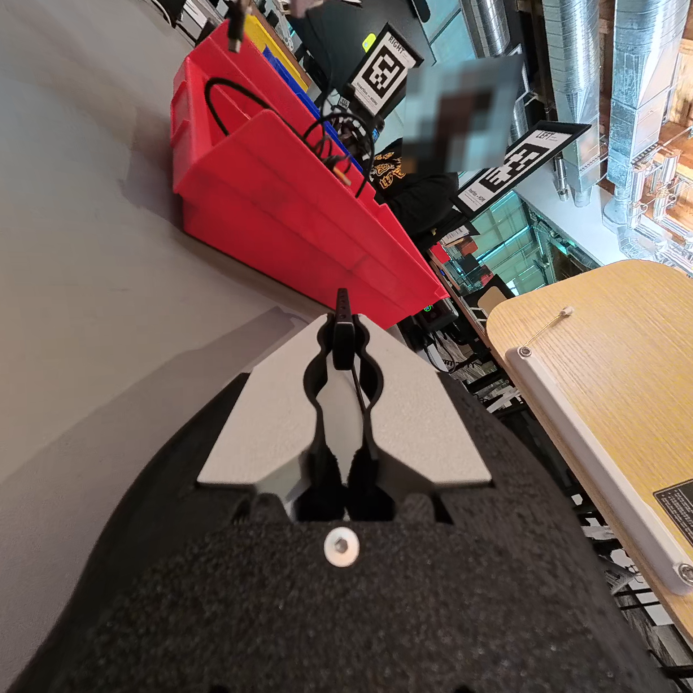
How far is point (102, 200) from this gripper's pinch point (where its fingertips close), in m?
0.159

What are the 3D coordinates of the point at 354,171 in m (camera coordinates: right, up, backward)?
(0.012, 0.246, -0.409)

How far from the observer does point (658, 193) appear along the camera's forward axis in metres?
3.427

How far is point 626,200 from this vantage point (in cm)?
366.5

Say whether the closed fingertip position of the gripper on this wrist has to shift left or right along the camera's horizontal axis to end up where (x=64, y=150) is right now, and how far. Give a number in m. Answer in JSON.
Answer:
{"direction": "left", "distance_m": 0.164}

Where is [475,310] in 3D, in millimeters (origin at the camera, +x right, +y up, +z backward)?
(1222, 343, -2753)

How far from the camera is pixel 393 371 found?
0.314 ft

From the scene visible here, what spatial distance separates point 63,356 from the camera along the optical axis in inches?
4.44

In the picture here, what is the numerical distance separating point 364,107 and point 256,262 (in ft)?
5.382

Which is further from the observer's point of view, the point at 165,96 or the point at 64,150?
the point at 165,96

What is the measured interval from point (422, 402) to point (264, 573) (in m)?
0.055

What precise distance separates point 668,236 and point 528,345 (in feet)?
18.254

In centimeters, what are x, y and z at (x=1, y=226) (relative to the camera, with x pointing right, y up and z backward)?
(-14.5, 5.0, -12.2)

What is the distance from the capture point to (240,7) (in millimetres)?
190

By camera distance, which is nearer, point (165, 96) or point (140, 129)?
point (140, 129)

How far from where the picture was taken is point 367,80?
1406 millimetres

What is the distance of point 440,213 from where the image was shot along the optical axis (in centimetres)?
115.2

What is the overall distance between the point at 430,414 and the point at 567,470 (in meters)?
1.711

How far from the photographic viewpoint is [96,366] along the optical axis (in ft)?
0.393

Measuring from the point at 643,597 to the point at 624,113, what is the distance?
19.857ft

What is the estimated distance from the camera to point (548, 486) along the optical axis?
6.3 centimetres

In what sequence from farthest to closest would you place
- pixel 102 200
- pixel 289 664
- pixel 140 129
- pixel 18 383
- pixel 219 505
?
pixel 140 129, pixel 102 200, pixel 18 383, pixel 219 505, pixel 289 664

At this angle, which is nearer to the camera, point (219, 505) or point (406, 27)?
point (219, 505)

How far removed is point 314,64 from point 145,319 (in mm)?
3956

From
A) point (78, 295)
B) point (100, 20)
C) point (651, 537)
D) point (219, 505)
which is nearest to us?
point (219, 505)

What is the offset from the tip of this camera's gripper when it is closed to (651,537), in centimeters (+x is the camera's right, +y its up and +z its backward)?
(22.8, -15.7, -6.4)

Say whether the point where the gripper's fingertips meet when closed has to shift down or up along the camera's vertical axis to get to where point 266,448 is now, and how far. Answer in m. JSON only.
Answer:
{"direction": "down", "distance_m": 0.040}
